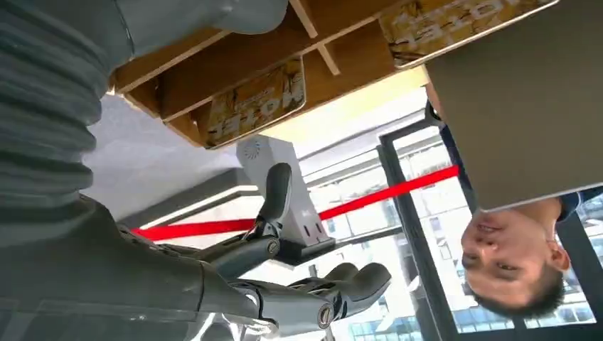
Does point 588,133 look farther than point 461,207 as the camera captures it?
No

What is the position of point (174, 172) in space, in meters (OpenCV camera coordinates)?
(-1.257, -0.005, 3.011)

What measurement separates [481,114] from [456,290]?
360.3 cm

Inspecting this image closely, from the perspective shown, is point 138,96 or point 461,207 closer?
point 138,96

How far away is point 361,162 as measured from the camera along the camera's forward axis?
4.321 metres

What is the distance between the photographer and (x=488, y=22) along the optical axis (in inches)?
4.32

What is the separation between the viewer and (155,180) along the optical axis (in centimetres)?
304.1

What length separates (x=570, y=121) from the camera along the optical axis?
250 mm

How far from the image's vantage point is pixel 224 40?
17.1 cm

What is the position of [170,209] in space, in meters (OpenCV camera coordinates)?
(-1.443, 0.398, 3.343)

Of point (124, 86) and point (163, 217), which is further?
point (163, 217)

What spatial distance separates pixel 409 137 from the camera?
13.244ft

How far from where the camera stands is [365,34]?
168mm

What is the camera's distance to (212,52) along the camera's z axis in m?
0.173

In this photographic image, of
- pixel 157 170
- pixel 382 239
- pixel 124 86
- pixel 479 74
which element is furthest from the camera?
pixel 382 239

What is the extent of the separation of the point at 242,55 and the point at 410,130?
13.094ft

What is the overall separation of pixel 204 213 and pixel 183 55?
11.063ft

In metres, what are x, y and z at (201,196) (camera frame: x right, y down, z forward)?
(-1.092, 0.256, 3.322)

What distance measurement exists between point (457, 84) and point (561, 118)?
10.3 cm

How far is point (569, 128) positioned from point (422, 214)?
3527 mm

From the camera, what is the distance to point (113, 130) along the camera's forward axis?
6.650 feet

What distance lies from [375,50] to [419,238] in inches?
144.24

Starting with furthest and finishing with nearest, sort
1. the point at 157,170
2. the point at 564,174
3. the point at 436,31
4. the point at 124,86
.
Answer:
the point at 157,170 > the point at 564,174 > the point at 124,86 > the point at 436,31
